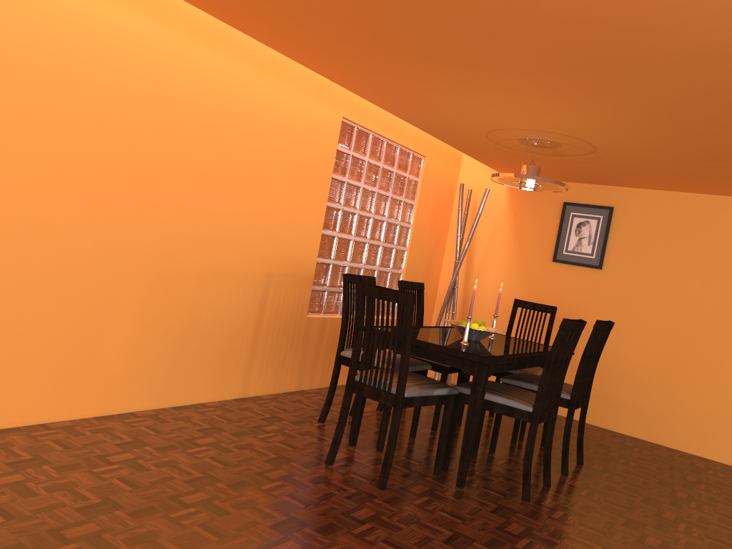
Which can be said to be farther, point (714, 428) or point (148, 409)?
point (714, 428)

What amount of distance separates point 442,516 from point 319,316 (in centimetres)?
188

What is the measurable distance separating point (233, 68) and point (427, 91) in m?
0.96

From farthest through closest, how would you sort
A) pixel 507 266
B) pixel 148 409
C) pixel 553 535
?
1. pixel 507 266
2. pixel 148 409
3. pixel 553 535

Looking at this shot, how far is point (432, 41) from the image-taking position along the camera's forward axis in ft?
7.46

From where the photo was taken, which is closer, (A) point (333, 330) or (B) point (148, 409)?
(B) point (148, 409)

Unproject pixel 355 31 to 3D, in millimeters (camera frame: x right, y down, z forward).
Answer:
(-38, -889, 2321)

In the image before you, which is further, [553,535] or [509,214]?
[509,214]

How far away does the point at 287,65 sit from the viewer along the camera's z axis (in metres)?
3.40

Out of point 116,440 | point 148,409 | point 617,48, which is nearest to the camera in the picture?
point 617,48

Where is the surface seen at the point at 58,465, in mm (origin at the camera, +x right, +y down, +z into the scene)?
(-1080, 669, 2225)

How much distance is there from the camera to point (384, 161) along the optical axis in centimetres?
434

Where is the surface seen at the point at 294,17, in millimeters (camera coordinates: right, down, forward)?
(-259, -927, 2288)

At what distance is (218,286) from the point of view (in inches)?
129

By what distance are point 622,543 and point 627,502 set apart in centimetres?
55

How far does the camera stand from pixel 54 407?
8.63ft

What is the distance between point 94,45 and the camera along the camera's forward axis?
8.24 ft

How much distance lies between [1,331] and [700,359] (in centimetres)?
403

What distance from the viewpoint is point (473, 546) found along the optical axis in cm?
217

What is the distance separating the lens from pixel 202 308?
3.20 metres

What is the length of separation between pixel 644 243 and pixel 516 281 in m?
0.96

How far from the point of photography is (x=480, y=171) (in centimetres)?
516

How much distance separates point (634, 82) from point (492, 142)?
1519 mm
